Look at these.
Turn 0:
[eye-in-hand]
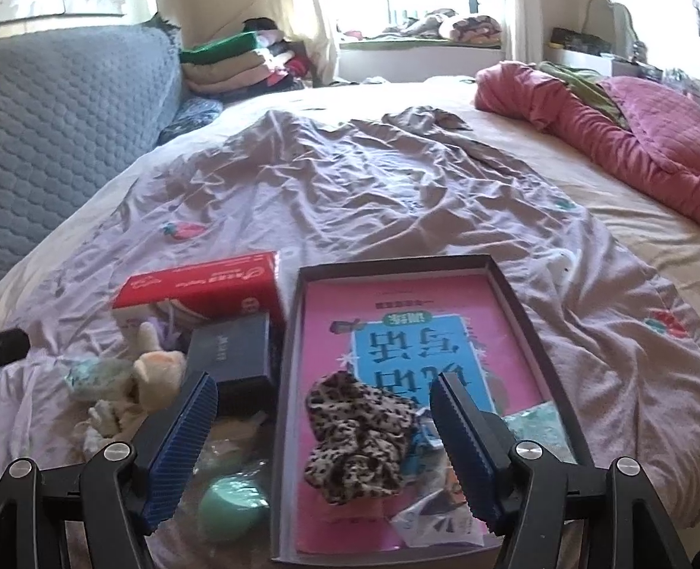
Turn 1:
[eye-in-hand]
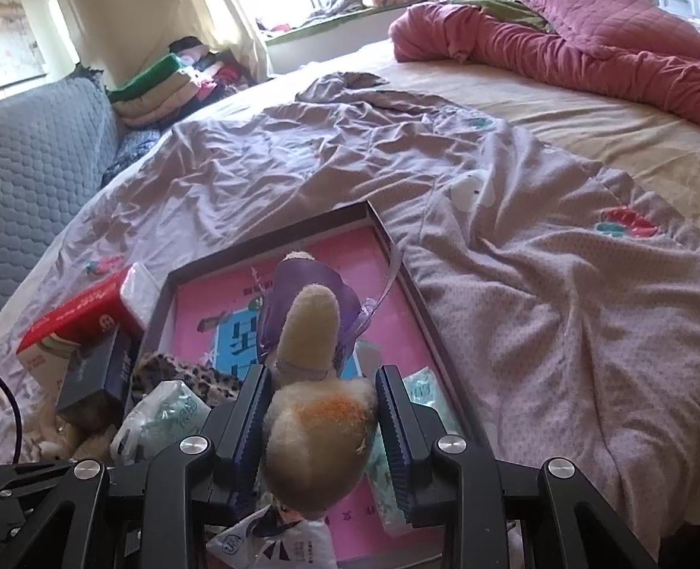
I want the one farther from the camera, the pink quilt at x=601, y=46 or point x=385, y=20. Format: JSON {"answer": "point x=385, y=20"}
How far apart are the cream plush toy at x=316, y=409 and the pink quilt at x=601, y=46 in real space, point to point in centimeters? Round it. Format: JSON {"answer_cm": 74}
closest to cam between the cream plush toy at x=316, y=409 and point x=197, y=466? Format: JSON {"answer": "point x=197, y=466"}
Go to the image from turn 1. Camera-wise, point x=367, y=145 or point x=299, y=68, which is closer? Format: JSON {"answer": "point x=367, y=145"}
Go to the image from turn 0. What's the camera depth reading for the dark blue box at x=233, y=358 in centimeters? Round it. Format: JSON {"answer_cm": 28}
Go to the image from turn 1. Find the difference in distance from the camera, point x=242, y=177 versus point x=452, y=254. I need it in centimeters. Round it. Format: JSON {"answer_cm": 32}
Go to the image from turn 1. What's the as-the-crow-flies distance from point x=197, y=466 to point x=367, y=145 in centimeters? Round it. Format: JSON {"answer_cm": 54}
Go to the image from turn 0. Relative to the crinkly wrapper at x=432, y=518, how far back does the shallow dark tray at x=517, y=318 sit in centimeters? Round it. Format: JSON {"answer_cm": 14}
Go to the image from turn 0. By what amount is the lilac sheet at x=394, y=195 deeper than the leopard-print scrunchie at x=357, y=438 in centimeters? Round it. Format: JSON {"answer_cm": 39}
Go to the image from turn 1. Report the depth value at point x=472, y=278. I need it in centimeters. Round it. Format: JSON {"answer_cm": 26}
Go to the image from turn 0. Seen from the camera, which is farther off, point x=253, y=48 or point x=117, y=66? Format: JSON {"answer": "point x=253, y=48"}
